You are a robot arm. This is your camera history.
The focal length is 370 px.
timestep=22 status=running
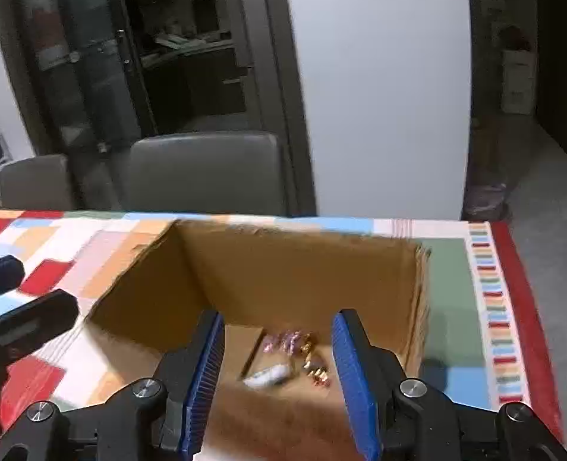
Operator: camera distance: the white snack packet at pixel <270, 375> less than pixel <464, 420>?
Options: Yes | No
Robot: No
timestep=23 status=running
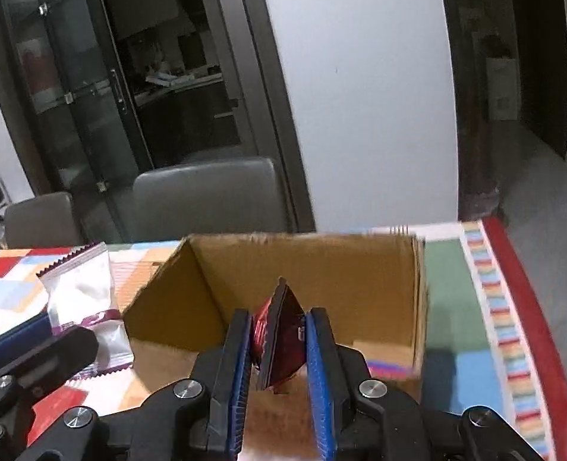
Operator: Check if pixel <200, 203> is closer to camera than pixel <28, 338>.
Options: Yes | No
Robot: No
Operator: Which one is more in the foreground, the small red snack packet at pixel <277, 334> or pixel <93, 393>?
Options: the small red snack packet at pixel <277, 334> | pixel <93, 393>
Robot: the small red snack packet at pixel <277, 334>
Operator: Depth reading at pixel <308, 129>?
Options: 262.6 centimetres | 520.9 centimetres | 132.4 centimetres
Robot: 132.4 centimetres
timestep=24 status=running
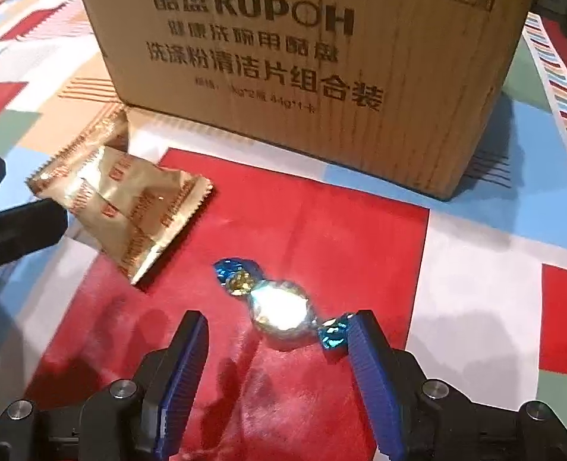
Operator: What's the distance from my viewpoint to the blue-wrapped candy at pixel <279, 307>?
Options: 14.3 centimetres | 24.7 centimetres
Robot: 14.3 centimetres
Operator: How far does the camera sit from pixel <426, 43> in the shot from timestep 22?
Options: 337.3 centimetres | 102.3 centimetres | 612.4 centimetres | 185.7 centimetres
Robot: 102.3 centimetres
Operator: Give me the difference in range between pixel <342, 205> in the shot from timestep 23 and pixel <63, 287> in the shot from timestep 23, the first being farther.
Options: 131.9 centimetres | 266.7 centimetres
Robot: 131.9 centimetres
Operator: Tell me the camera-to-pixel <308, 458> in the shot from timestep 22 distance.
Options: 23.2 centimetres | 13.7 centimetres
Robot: 23.2 centimetres
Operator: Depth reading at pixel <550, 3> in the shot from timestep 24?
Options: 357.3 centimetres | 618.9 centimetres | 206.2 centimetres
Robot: 206.2 centimetres
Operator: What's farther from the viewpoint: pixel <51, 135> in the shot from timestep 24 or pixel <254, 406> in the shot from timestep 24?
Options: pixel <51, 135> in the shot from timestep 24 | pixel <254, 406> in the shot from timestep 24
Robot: pixel <51, 135> in the shot from timestep 24
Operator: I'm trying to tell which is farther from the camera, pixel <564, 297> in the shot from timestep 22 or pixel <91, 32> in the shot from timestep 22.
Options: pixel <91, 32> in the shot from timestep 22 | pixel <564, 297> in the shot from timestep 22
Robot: pixel <91, 32> in the shot from timestep 22
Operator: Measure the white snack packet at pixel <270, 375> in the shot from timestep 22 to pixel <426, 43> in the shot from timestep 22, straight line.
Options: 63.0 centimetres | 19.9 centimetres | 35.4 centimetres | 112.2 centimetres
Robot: 112.2 centimetres
